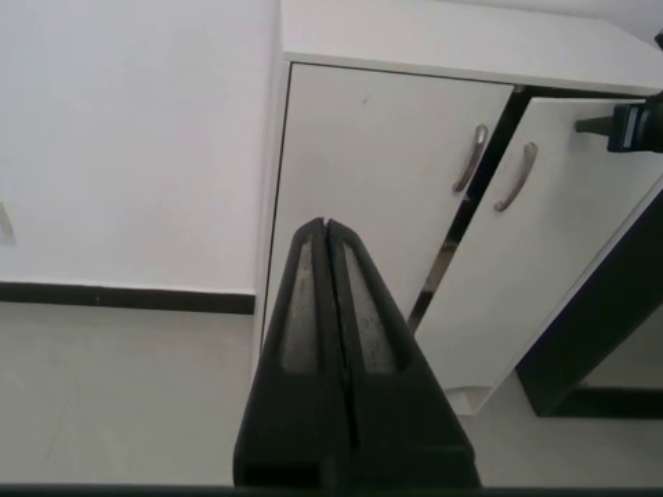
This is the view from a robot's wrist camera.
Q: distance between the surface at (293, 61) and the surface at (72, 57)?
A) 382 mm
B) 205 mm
A) 382 mm
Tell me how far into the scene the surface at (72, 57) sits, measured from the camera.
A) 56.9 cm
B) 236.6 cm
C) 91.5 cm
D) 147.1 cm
A) 56.9 cm
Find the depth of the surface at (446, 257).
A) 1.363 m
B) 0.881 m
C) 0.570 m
C) 0.570 m
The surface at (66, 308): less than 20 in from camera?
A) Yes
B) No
B) No
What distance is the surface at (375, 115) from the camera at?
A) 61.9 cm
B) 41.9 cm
B) 41.9 cm
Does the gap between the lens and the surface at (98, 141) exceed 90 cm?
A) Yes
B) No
B) No
